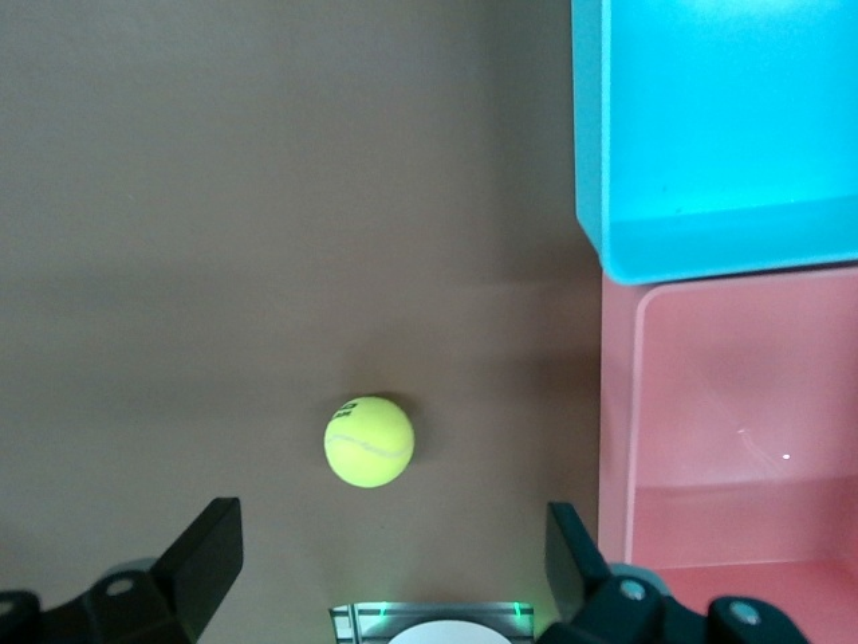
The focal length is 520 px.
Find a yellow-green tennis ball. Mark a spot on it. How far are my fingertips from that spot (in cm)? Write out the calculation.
Where the fingertips would meet: at (398, 513), depth ≈ 16.4 cm
Yellow-green tennis ball: at (368, 435), depth ≈ 38.0 cm
Forward = object depth − fingertip depth = 38.0 − 16.4 = 21.6 cm
Right of the fingertips ≈ -3.6 cm
Down from the fingertips ≈ 2.2 cm
Distance = √(forward² + right² + down²) = √(21.6² + (-3.6)² + 2.2²) = 22.0 cm
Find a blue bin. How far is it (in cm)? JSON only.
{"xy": [716, 106], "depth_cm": 33.1}
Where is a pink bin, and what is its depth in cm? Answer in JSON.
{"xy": [728, 495], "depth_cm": 44.1}
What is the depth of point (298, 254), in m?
0.374
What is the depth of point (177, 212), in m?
0.365
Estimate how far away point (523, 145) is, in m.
0.342
